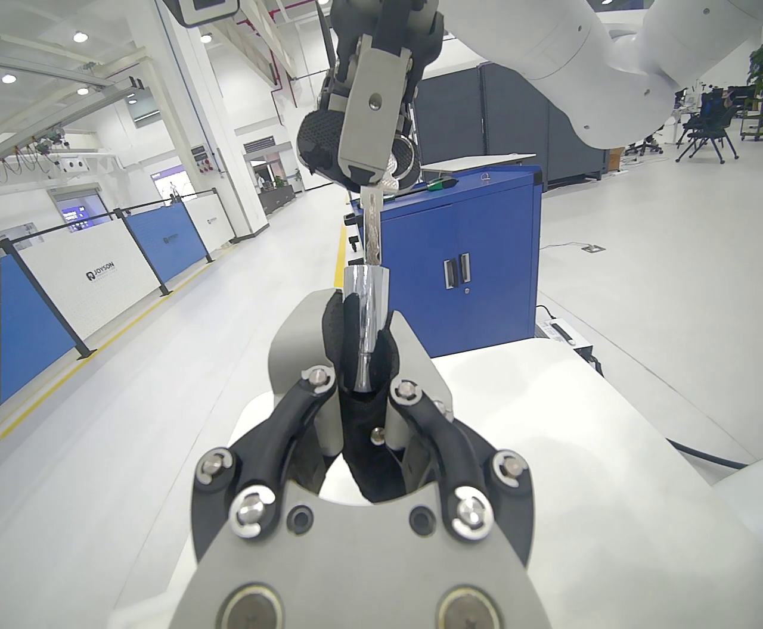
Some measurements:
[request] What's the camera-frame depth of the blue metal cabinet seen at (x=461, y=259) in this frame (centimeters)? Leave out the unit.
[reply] 101.4
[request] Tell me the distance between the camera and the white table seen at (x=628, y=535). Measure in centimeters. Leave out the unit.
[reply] 24.5
